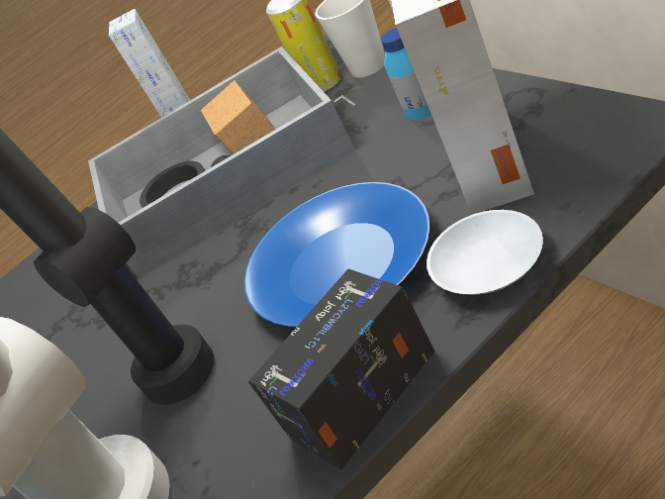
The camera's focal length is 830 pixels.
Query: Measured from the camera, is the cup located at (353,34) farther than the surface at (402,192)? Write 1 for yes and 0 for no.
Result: 1
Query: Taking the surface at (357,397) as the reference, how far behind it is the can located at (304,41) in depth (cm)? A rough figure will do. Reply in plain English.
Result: Close to 41 cm.
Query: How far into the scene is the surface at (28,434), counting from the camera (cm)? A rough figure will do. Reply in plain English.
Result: Its depth is about 60 cm.
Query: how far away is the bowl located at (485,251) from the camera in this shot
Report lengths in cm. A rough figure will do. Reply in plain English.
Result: 77 cm or so.
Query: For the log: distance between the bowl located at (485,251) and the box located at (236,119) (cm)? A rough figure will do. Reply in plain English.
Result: It comes to 38 cm.
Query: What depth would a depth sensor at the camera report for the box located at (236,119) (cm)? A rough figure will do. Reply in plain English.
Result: The camera is 100 cm from the box located at (236,119).
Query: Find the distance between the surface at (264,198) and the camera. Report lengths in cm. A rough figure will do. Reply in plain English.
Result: That's 98 cm.
